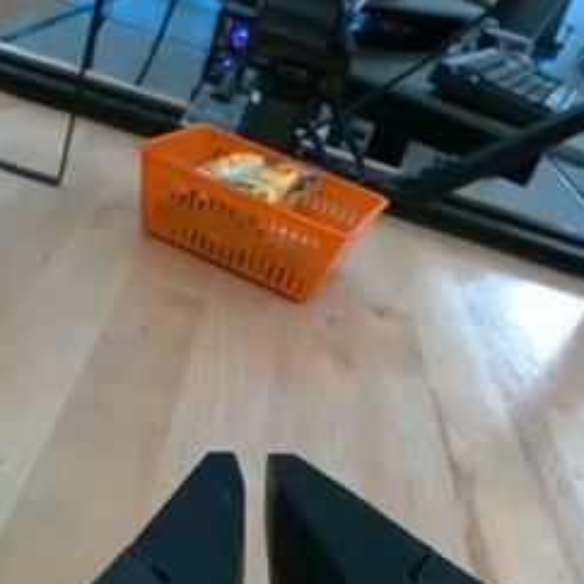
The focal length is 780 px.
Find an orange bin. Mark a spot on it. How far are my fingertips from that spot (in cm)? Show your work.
Where the fingertips would meet: at (250, 480), depth ≈ 11.0 cm
Orange bin: at (281, 242), depth ≈ 50.7 cm
Ahead = object depth - fingertip depth = 50.7 - 11.0 = 39.7 cm
Right of the fingertips ≈ 5.7 cm
Down from the fingertips ≈ -8.4 cm
Distance = √(ahead² + right² + down²) = √(39.7² + 5.7² + (-8.4)²) = 41.0 cm
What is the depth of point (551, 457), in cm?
43.9
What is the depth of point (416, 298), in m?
0.584
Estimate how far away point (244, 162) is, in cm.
56.3
